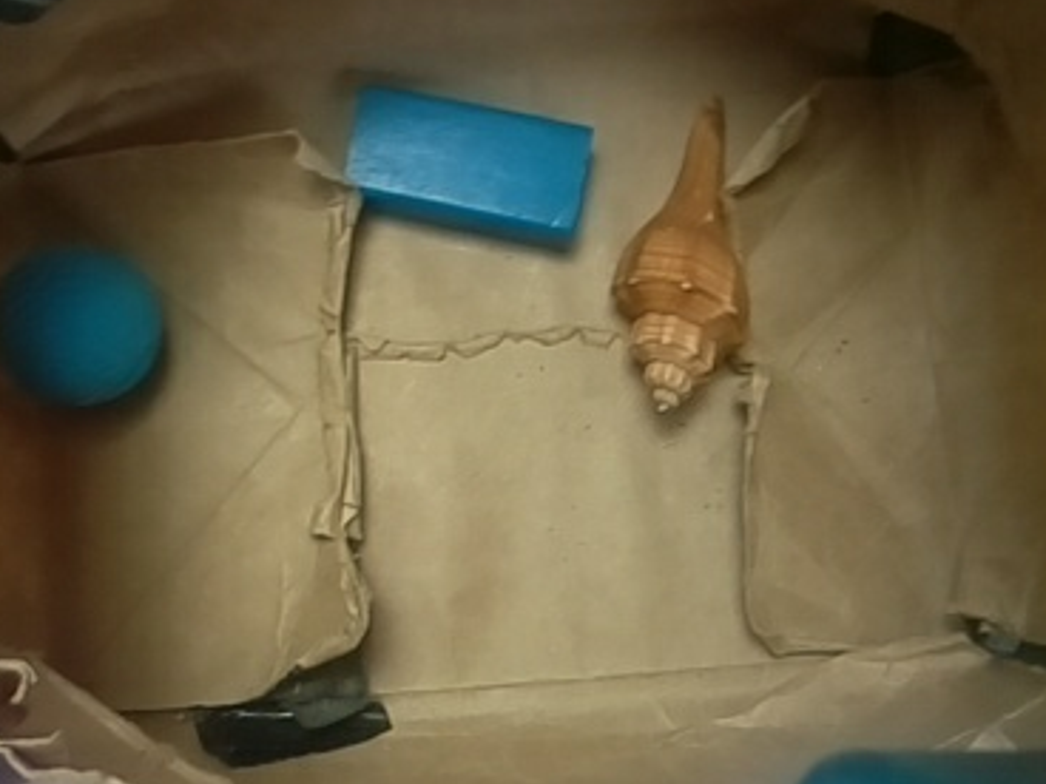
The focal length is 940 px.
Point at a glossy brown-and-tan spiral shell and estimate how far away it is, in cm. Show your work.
Position in the image: (683, 276)
Opposite edges: (616, 268), (738, 252)
Size in the image = sqrt((738 - 616)^2 + (268 - 252)^2) = 123 px
True size ≈ 3.0 cm
Distance from the camera = focal length * true size / size in the image = 940 * 3.0 / 123 = 22.9 cm
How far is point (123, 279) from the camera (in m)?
0.237
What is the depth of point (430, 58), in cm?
25.3
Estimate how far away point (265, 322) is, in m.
0.258
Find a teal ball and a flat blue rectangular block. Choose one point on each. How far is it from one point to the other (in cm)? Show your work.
Teal ball: pixel (78, 330), depth ≈ 23.0 cm
Flat blue rectangular block: pixel (473, 163), depth ≈ 24.5 cm
Gap in the image plane ≈ 10.9 cm
Depth gap = 24.5 - 23.0 = 1.5 cm
Distance = sqrt(gap in the image plane^2 + depth gap^2) = sqrt(10.9^2 + 1.5^2) = 11.0 cm
